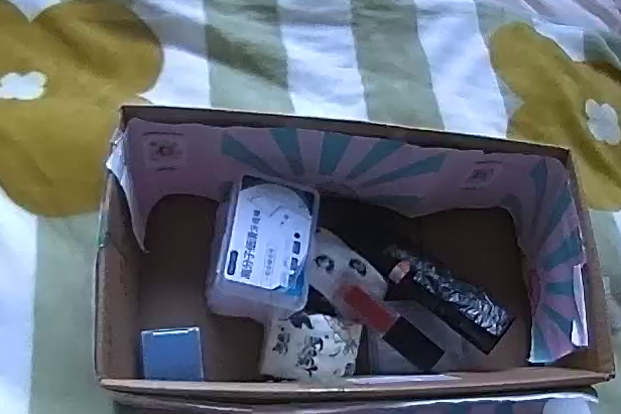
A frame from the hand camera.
### If the black glittery tube were pushed directly away from the centre of the photo, which way would it move in the image, left or right?
right

### For an observer opposite the camera and looking at it, does the black glittery tube appear to the left of the patterned white roll?
yes

